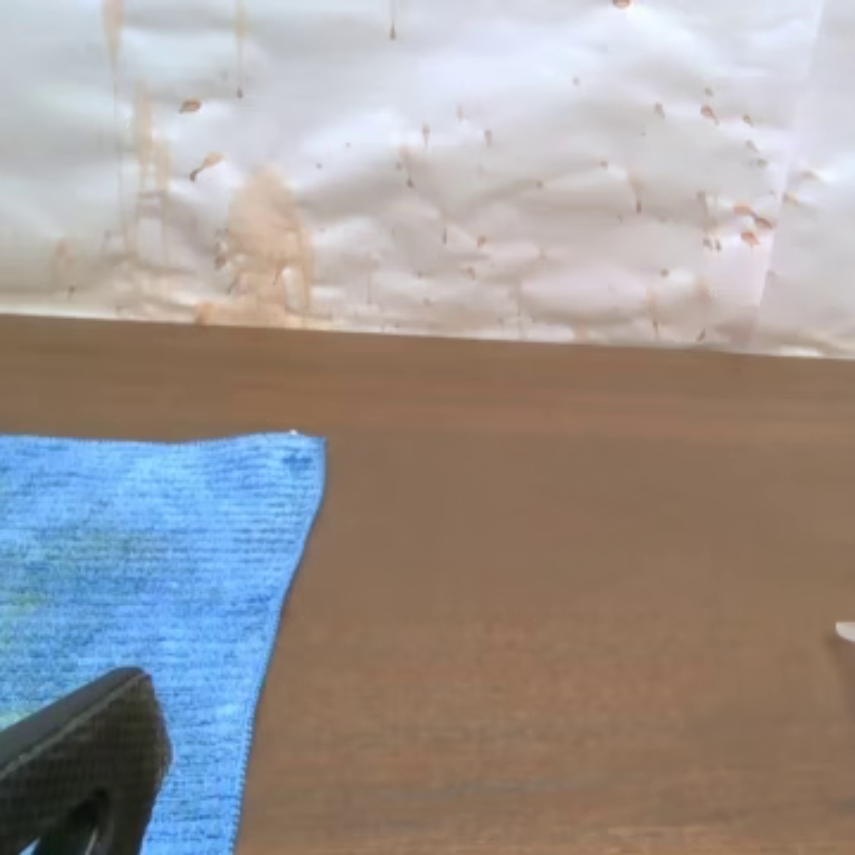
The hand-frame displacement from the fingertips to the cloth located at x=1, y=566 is 10 in to the left, 5 in down and 8 in forward.
